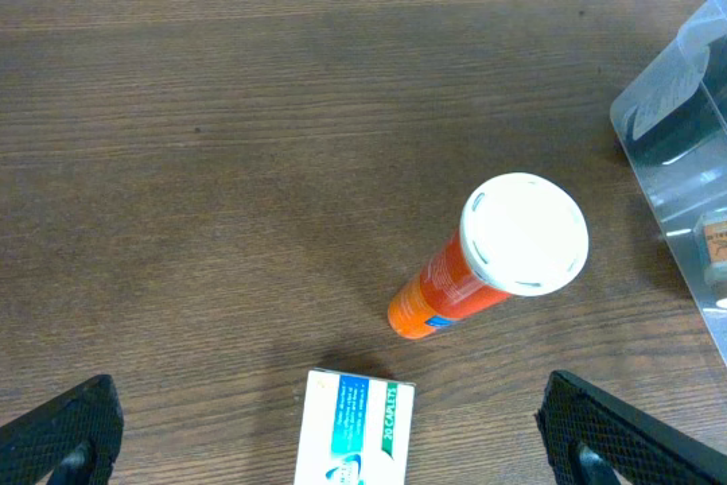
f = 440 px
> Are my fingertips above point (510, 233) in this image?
No.
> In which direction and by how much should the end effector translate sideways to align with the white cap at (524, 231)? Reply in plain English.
The side-to-side move that centers the gripper on the white cap at (524, 231) is 2.0 inches to the right.
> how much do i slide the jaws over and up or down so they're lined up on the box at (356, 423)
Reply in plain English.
Depth aside, aligning with the box at (356, 423) needs a move of 0.4 inches to the right and 3.5 inches down.
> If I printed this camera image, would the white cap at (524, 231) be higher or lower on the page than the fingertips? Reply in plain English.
In the camera image, the white cap at (524, 231) appears higher than the fingertips.
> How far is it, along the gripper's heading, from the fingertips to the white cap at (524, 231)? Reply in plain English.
Projected onto the approach axis, the distance from the fingertips to the white cap at (524, 231) comes to 1.4 inches.
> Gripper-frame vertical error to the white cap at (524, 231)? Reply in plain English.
On the wrist cam picture, the white cap at (524, 231) is away from where the fingers aim, vertically, by 0.9 inches up.
